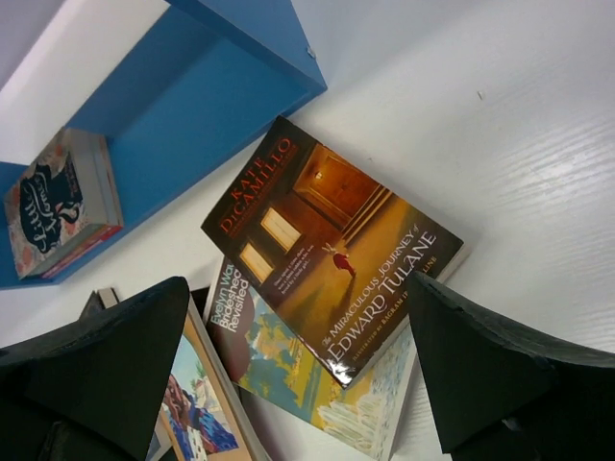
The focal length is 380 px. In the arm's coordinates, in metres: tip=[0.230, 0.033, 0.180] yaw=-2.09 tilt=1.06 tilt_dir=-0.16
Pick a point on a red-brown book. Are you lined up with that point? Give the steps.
Red-brown book: pixel (327, 240)
Where the gripper would land if lowered straight down: (402, 272)
Gap right in the picture ≈ -0.059 m
Gap up in the picture ≈ 0.024 m
Picture right, in the arm's axes = (cos(yaw), sin(yaw)) = (cos(-2.09), sin(-2.09)) = (-0.496, -0.868)
Picture up, in the arm's axes = (-sin(yaw), cos(yaw)) = (0.868, -0.496)
Move = gap right × picture right + gap up × picture up = -0.059 × (-0.496, -0.868) + 0.024 × (0.868, -0.496) = (0.050, 0.039) m
Target = tip + move = (0.230, 0.033) + (0.050, 0.039) = (0.280, 0.072) m
Length of the move = √(0.050² + 0.039²) = 0.063 m
Lined up (within 0.02 m)? 0.063 ≥ 0.02, so no
